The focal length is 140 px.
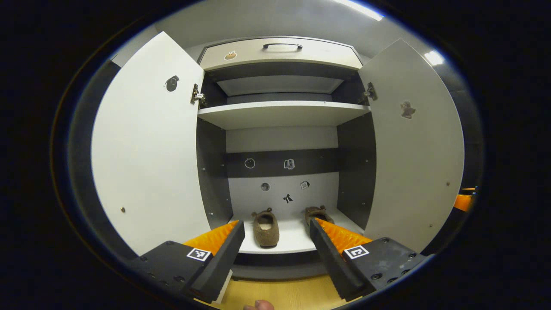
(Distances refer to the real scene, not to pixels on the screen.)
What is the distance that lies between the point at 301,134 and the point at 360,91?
0.317 metres

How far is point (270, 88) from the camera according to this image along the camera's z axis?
50.0cm

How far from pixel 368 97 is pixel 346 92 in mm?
139

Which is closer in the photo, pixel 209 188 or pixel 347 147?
pixel 209 188

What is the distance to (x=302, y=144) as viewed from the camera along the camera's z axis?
573 mm

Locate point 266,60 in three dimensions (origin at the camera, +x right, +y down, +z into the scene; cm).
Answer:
(-2.4, -30.1, 29.0)

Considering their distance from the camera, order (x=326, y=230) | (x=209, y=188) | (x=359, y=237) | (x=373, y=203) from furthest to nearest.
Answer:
(x=209, y=188) → (x=373, y=203) → (x=326, y=230) → (x=359, y=237)

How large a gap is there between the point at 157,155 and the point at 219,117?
0.791 feet

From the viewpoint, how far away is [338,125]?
21.09 inches

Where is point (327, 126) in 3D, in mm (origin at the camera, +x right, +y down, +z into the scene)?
(233, -155, 568)

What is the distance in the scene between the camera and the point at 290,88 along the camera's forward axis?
0.502m

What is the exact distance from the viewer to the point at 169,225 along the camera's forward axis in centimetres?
16.1

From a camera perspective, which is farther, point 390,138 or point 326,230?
point 390,138

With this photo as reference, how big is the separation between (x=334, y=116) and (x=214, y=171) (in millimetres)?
451

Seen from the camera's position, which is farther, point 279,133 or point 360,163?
point 279,133

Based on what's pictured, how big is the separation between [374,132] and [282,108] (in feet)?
0.855

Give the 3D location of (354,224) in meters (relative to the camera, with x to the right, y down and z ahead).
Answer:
(0.287, 0.279, 0.379)

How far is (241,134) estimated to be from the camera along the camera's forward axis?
56.7 cm

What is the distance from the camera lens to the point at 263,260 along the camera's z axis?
16.56 inches

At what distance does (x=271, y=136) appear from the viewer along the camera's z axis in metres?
0.570

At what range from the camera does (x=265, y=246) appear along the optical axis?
32.0 centimetres

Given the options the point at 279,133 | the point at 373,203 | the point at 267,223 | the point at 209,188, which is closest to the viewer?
the point at 373,203

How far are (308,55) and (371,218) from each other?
55.9 cm
